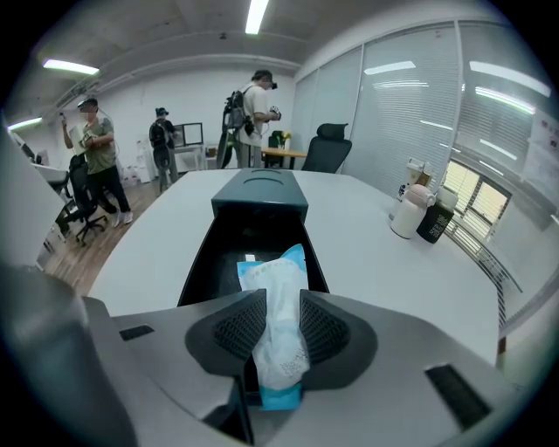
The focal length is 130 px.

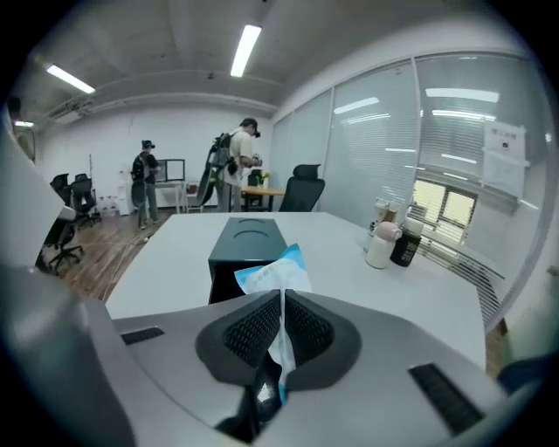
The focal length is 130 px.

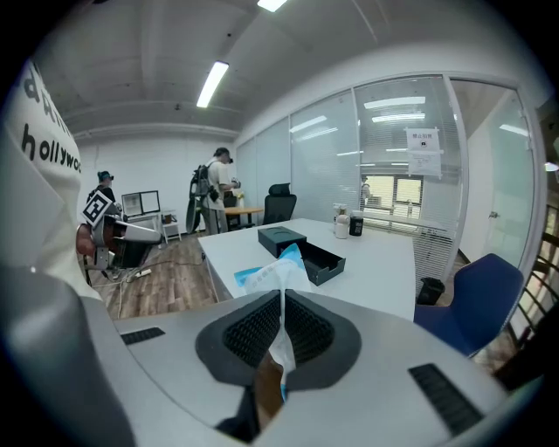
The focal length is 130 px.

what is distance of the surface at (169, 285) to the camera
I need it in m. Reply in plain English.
The scene depth at the surface at (169, 285) is 1.195 m.
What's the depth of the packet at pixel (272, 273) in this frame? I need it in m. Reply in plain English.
Relative to the camera, the packet at pixel (272, 273) sits at a depth of 0.133 m.
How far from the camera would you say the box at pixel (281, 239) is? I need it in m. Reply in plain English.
The image puts the box at pixel (281, 239) at a depth of 0.545 m.
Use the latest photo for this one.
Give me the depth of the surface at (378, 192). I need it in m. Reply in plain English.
In camera coordinates, the surface at (378, 192) has a depth of 1.261 m.
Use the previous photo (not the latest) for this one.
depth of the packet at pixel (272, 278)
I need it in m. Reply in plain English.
The packet at pixel (272, 278) is at a depth of 0.128 m.
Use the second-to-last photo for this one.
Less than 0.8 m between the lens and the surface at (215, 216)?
yes
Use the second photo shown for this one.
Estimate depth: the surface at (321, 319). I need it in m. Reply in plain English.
The scene depth at the surface at (321, 319) is 0.065 m.
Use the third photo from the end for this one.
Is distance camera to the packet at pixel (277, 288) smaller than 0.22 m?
yes
